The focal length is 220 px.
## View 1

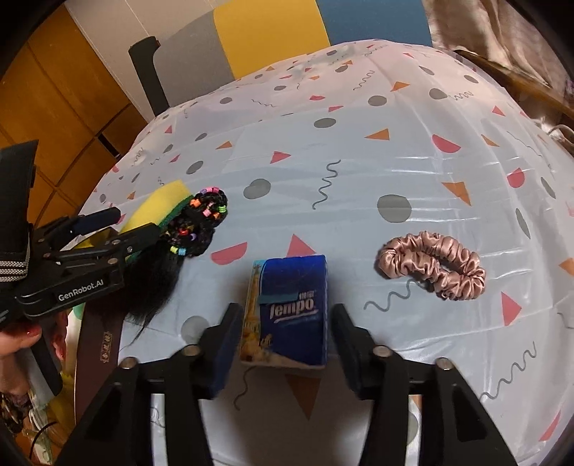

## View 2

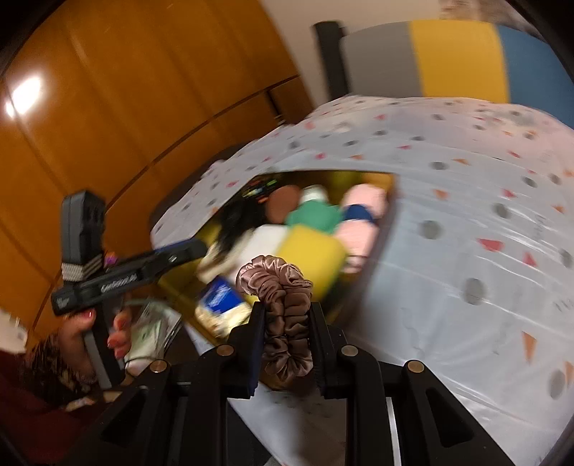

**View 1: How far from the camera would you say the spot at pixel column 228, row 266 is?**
~19.2 centimeters

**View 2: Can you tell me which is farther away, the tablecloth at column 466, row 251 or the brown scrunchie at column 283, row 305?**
the tablecloth

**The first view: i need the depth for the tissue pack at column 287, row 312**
~12.0 centimeters

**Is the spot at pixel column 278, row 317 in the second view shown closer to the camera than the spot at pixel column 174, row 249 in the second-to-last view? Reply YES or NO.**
YES

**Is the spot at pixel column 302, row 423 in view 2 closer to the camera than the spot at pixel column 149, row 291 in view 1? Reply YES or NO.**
YES

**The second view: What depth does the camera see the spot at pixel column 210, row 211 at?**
~52.3 centimeters

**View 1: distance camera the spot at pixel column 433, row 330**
~11.7 centimeters

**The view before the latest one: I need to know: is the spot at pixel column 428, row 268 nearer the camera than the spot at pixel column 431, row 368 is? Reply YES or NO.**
NO

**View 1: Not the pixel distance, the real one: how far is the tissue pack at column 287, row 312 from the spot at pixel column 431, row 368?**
~8.1 centimeters

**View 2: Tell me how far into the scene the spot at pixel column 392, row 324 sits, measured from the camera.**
~18.5 centimeters

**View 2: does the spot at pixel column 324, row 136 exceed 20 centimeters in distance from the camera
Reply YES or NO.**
YES

